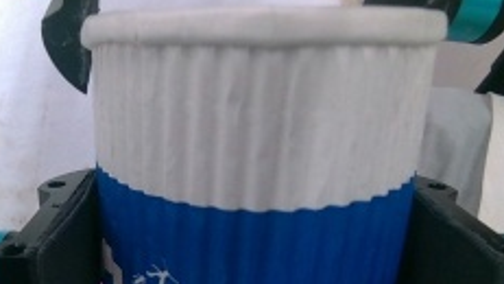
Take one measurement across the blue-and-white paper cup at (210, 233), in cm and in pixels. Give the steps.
Actual size ≈ 5.2 cm
Endpoints: (105, 233), (404, 233)
Size in the image = 404 - 105 = 299 px
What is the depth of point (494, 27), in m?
0.10
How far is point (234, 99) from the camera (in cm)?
6.1
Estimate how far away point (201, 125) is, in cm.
6.3
